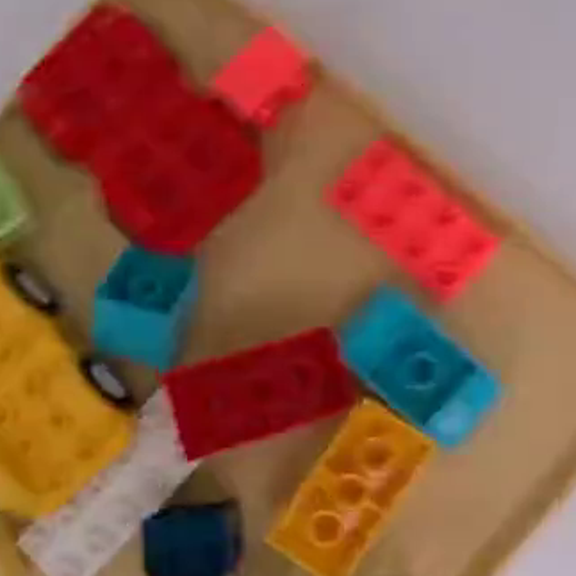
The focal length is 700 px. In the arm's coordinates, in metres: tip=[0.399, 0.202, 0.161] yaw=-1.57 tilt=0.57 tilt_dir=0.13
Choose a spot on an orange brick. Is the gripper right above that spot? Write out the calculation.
Orange brick: at (353, 489)
Where the gripper would land: (327, 420)
Offset right in the picture ~ 0.010 m
Offset up in the picture ~ -0.026 m
Picture right, in the arm's axes = (cos(yaw), sin(yaw)) = (cos(-1.57), sin(-1.57)) = (0.001, -1.000)
Picture up, in the arm's axes = (-sin(yaw), cos(yaw)) = (1.000, 0.001)
Move = offset right * picture right + offset up * picture up = 0.010 * (0.001, -1.000) + (-0.026) * (1.000, 0.001) = (-0.026, -0.010) m
New position = tip + move = (0.399, 0.202) + (-0.026, -0.010) = (0.373, 0.192) m
Distance to move = sqrt((-0.026)**2 + (-0.010)**2) = 0.028 m
Lined up (within 0.02 m)? 0.028 >= 0.02, so no
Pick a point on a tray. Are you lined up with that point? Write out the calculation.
Tray: at (559, 325)
Where the gripper would land: (327, 420)
Offset right in the picture ~ 0.092 m
Offset up in the picture ~ 0.035 m
Picture right, in the arm's axes = (cos(yaw), sin(yaw)) = (cos(-1.57), sin(-1.57)) = (0.001, -1.000)
Picture up, in the arm's axes = (-sin(yaw), cos(yaw)) = (1.000, 0.001)
Move = offset right * picture right + offset up * picture up = 0.092 * (0.001, -1.000) + 0.035 * (1.000, 0.001) = (0.035, -0.092) m
New position = tip + move = (0.399, 0.202) + (0.035, -0.092) = (0.434, 0.110) m
Distance to move = sqrt(0.035**2 + (-0.092)**2) = 0.098 m
Lined up (within 0.02 m)? 0.098 >= 0.02, so no
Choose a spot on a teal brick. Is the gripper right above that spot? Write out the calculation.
Teal brick: at (419, 362)
Where the gripper would land: (327, 420)
Offset right in the picture ~ 0.035 m
Offset up in the picture ~ 0.020 m
Picture right, in the arm's axes = (cos(yaw), sin(yaw)) = (cos(-1.57), sin(-1.57)) = (0.001, -1.000)
Picture up, in the arm's axes = (-sin(yaw), cos(yaw)) = (1.000, 0.001)
Move = offset right * picture right + offset up * picture up = 0.035 * (0.001, -1.000) + 0.020 * (1.000, 0.001) = (0.020, -0.035) m
New position = tip + move = (0.399, 0.202) + (0.020, -0.035) = (0.419, 0.167) m
Distance to move = sqrt(0.020**2 + (-0.035)**2) = 0.040 m
Lined up (within 0.02 m)? 0.040 >= 0.02, so no
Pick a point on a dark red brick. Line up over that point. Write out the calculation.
Dark red brick: at (259, 396)
Where the gripper would land: (327, 420)
Offset right in the picture ~ -0.024 m
Offset up in the picture ~ 0.008 m
Picture right, in the arm's axes = (cos(yaw), sin(yaw)) = (cos(-1.57), sin(-1.57)) = (0.001, -1.000)
Picture up, in the arm's axes = (-sin(yaw), cos(yaw)) = (1.000, 0.001)
Move = offset right * picture right + offset up * picture up = -0.024 * (0.001, -1.000) + 0.008 * (1.000, 0.001) = (0.008, 0.024) m
New position = tip + move = (0.399, 0.202) + (0.008, 0.024) = (0.407, 0.226) m
Distance to move = sqrt(0.008**2 + 0.024**2) = 0.025 m
Lined up to begin with (within 0.02 m)? 0.025 >= 0.02, so no
